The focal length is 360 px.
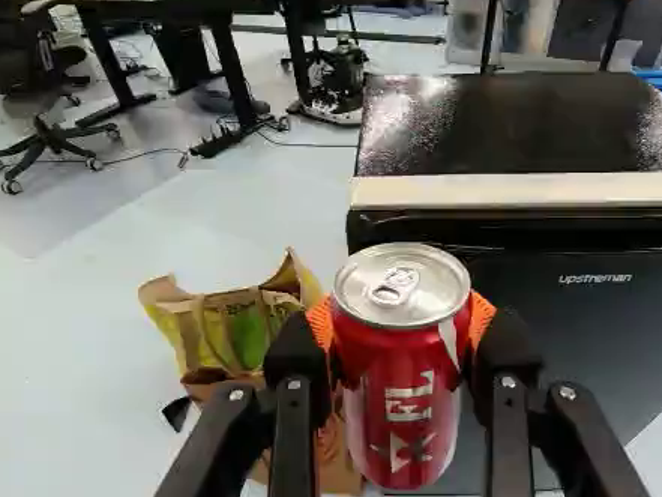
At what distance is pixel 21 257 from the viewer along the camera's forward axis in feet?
5.649

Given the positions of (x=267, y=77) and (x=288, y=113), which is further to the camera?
(x=267, y=77)

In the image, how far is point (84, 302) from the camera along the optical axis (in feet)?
4.777

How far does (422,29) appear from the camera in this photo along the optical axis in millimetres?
4101

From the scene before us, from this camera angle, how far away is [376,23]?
4.489 metres

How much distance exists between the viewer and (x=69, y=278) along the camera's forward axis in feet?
5.150

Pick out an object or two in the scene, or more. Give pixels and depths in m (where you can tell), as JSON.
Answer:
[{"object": "upright red drink can", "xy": [400, 386]}, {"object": "fridge", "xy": [505, 131], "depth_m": 0.415}]

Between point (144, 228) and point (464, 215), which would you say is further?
point (144, 228)

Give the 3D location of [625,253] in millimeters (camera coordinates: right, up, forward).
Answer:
(263, -5, 280)

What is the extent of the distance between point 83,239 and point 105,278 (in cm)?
33.9

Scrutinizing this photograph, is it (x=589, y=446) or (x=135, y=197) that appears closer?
(x=589, y=446)

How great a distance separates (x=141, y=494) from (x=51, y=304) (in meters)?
0.854

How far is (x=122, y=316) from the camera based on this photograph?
1.377m

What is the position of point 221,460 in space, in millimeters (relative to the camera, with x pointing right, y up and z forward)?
(-31, -61, 114)

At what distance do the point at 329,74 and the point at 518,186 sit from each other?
2.367 meters

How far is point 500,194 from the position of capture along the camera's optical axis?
1.045ft

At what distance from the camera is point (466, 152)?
38.6cm

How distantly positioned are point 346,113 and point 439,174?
2.039m
